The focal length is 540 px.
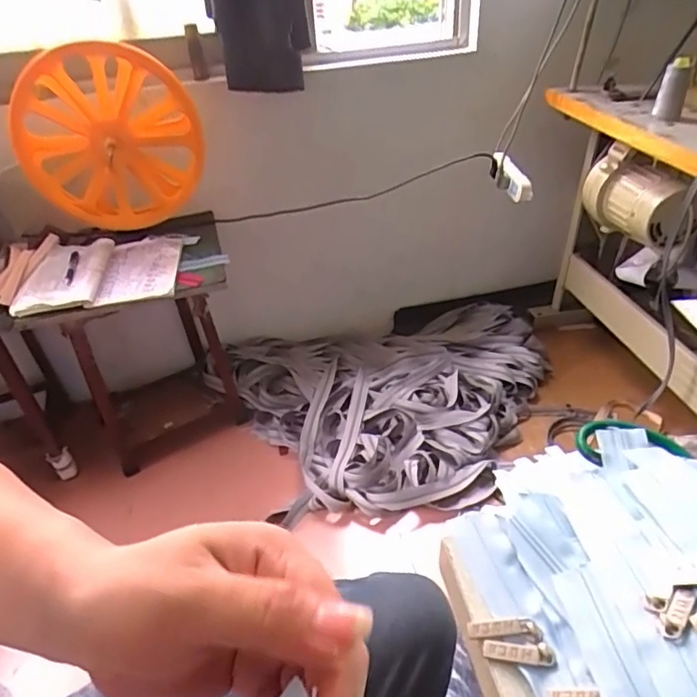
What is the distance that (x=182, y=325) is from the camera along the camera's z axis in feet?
4.781

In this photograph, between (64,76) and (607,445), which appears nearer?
(607,445)

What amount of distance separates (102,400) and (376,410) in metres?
0.651

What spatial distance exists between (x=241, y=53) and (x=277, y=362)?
0.760 m

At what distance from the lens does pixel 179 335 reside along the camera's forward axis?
147.7cm

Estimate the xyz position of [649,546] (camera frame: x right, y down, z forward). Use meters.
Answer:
(0.177, 0.116, 0.316)

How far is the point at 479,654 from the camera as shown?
307 mm

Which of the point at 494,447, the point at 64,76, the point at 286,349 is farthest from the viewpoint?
the point at 286,349

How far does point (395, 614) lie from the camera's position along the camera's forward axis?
1.684 feet

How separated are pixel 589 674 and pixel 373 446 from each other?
101.5cm

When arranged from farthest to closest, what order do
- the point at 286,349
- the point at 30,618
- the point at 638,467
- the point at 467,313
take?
the point at 467,313
the point at 286,349
the point at 638,467
the point at 30,618

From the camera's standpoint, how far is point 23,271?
1081 millimetres

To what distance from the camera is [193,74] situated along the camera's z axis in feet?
3.733

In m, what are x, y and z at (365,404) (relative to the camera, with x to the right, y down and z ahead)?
(0.043, 0.142, 1.366)

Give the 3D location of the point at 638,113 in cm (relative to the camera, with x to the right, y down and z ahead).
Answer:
(72.1, -58.3, 133.3)

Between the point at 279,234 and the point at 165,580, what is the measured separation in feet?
4.443

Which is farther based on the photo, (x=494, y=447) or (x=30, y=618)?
(x=494, y=447)

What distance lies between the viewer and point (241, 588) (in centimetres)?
19.1

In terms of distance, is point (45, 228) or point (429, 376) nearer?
point (45, 228)

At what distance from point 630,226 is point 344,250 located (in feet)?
2.346

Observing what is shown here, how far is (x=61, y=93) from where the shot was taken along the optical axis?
97.1cm

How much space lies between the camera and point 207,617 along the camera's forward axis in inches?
7.41

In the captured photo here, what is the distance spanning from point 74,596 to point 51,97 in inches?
40.57
